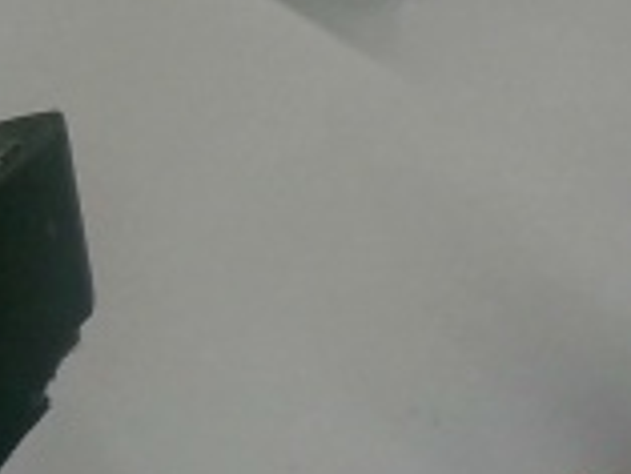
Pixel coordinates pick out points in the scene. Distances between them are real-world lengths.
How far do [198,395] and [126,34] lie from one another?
0.117 metres

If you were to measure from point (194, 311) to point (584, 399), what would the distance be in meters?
0.086

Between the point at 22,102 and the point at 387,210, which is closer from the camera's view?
the point at 387,210

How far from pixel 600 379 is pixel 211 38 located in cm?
14.2

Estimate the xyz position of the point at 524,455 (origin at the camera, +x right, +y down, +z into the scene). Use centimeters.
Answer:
(3.8, 3.9, 15.8)

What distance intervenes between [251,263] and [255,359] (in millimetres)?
23

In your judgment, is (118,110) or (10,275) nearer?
(10,275)

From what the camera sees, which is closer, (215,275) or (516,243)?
(516,243)

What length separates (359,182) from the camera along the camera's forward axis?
203 mm

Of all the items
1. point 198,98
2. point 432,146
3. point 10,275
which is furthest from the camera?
point 198,98

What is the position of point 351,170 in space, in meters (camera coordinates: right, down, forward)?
(0.009, -0.016, 0.205)

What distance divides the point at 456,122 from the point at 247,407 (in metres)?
0.079

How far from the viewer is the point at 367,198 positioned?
0.653 feet

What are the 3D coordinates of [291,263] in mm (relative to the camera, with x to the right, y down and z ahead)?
(-5, 5, 197)

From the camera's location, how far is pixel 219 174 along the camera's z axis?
0.712ft

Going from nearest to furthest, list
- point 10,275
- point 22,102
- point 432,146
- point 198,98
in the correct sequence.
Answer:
point 10,275, point 432,146, point 198,98, point 22,102

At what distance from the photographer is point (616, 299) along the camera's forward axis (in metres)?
0.168

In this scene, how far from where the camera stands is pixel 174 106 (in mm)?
234

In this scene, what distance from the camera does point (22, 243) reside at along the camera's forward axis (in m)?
0.082

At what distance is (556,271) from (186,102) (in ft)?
0.359

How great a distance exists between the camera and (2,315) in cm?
8.0

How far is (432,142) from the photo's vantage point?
0.202 metres

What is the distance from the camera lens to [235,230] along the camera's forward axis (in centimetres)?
20.7
